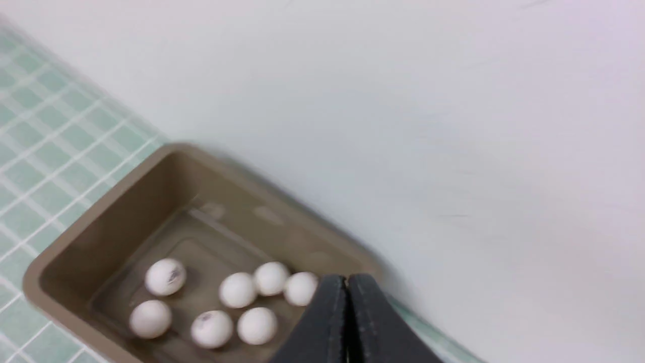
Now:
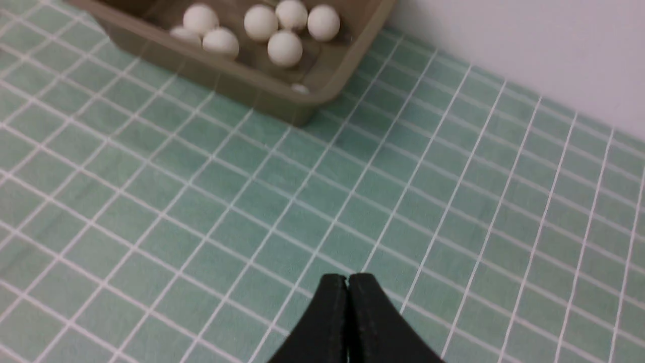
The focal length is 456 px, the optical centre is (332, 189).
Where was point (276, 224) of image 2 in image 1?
out of view
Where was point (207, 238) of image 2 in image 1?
out of view
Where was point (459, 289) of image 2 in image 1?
out of view
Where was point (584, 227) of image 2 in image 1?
out of view
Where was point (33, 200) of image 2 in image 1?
out of view
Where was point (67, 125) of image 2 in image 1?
out of view
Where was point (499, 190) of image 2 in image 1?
out of view
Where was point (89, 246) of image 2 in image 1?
out of view
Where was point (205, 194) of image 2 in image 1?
out of view
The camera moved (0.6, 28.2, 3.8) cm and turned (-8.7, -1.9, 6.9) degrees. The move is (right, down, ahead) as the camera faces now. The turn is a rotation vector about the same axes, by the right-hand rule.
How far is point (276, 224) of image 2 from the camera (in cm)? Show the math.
Same point in image 1: out of view, so can't triangulate
Depth ≈ 42.1 cm
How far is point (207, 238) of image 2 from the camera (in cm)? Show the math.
Same point in image 1: out of view, so can't triangulate
Depth ≈ 40.7 cm
